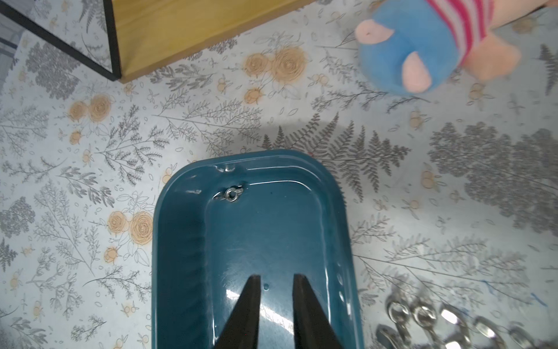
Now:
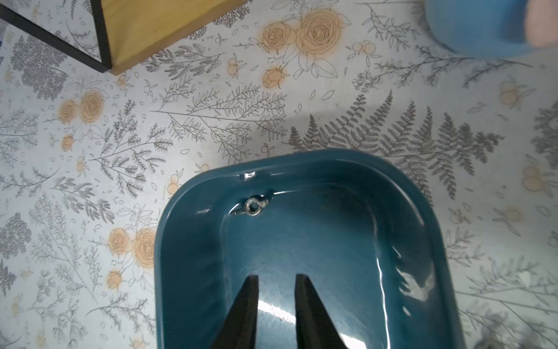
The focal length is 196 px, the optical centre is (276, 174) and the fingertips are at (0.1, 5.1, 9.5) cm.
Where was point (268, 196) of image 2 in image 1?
[244, 186]
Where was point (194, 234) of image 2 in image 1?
[184, 213]
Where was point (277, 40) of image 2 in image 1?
[257, 67]
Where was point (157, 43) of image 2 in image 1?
[162, 61]
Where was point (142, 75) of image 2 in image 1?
[146, 85]
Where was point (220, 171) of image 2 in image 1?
[207, 161]
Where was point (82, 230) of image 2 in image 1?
[84, 212]
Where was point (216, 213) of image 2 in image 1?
[202, 198]
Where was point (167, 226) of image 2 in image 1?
[163, 205]
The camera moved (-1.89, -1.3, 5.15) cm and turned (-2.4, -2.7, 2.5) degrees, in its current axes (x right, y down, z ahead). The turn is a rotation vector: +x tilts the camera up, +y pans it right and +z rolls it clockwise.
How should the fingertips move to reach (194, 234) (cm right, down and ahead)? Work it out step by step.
Same point in image 1: (184, 213)
Lens distortion: small
Corrected for the turn = (184, 213) rotated by (2.4, 2.7, -2.5) degrees = (197, 207)
Shift in y = 207 - 234 = -27 px
Pixels from centre = 207 - 174 = 33 px
Depth = (focal length * move down - pixels from centre * move ahead) / shift = (196 * (-1.3) - 33 * 5.15) / (-27) = (-254.8 - 169.95) / (-27) = -424.75 / (-27) = 15.7 cm
Right of the camera: about -6.5 cm
Down from the camera: about 4.5 cm
From the fingertips = (right, down, depth) - fingertips = (-6.5, 4.5, 15.7) - (0.1, 5.1, 9.5) = (-6.6, -0.6, 6.2) cm
Between the fingers? no
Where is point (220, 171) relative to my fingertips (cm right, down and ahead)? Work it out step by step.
Same point in image 1: (207, 161)
Lens distortion: small, but non-square pixels can throw off triangulation
Depth: about 12.1 cm
Right of the camera = (x - centre x) * depth / focal length = (220 - 276) * 12.1 / 196 = -3.5 cm
Down from the camera = (y - centre y) * depth / focal length = (171 - 174) * 12.1 / 196 = -0.2 cm
From the fingertips = (right, down, depth) - fingertips = (-3.5, -0.2, 12.1) - (0.1, 5.1, 9.5) = (-3.6, -5.3, 2.6) cm
Between the fingers? no
